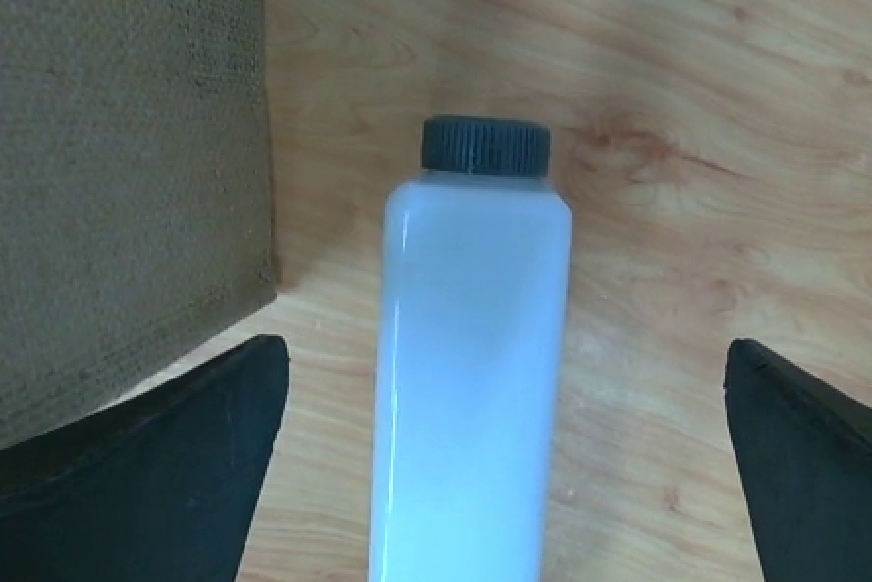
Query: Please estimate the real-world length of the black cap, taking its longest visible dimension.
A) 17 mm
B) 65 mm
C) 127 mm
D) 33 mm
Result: D) 33 mm
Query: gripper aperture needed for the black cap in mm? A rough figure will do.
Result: 14 mm
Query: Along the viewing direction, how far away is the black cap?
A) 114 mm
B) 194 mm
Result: B) 194 mm
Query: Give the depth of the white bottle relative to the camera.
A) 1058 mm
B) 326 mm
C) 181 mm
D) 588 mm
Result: C) 181 mm
